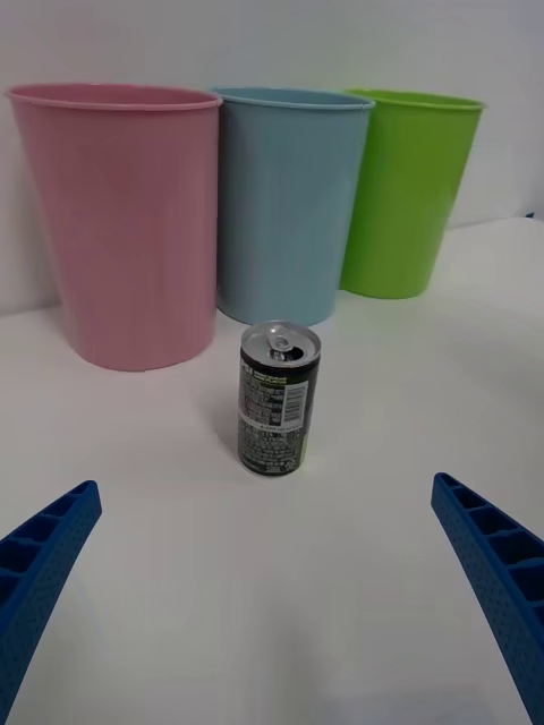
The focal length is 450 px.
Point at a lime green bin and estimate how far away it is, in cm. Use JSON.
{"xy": [409, 192], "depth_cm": 50.0}
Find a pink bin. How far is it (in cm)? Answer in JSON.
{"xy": [130, 222], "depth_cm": 34.6}
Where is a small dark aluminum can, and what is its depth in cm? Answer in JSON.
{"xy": [279, 397], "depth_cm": 28.3}
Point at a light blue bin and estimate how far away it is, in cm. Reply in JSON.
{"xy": [288, 201], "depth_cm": 41.9}
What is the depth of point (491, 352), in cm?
48.9
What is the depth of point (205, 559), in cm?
27.1
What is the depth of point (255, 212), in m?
0.43
